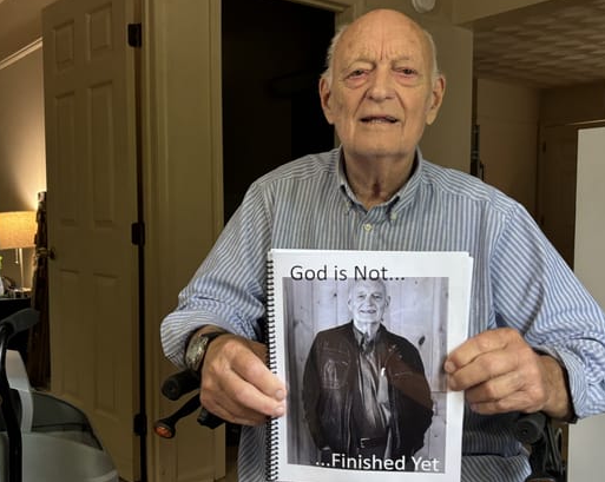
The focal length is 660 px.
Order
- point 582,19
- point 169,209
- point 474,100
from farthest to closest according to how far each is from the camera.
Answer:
point 474,100, point 582,19, point 169,209

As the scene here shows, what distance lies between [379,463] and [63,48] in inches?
105

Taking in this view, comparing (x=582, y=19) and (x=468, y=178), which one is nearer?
(x=468, y=178)

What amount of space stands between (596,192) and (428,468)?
1.73 m

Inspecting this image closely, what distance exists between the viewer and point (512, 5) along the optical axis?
326 centimetres

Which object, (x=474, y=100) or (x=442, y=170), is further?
(x=474, y=100)

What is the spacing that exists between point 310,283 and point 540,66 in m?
6.34

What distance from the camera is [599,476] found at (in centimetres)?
229

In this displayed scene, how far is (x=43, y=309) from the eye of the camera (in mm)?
3958

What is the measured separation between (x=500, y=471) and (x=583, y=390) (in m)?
0.20

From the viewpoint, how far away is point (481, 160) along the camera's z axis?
281 inches

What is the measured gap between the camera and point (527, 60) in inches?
247

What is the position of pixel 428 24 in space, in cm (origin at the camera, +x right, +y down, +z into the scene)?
(63, -109, 341)

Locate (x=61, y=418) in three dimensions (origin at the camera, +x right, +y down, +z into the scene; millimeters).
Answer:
(-564, 418, 1518)

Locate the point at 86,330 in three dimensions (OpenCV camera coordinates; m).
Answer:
(-0.95, 0.39, 2.87)

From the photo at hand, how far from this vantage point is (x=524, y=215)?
42.1 inches

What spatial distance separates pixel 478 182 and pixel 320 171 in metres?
0.27

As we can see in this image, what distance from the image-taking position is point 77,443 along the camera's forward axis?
4.71 feet

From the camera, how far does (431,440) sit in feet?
2.76

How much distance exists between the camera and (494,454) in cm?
104

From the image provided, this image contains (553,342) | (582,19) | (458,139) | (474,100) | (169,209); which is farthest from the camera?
(474,100)

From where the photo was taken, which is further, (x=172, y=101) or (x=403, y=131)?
(x=172, y=101)

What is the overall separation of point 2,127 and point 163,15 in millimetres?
3361
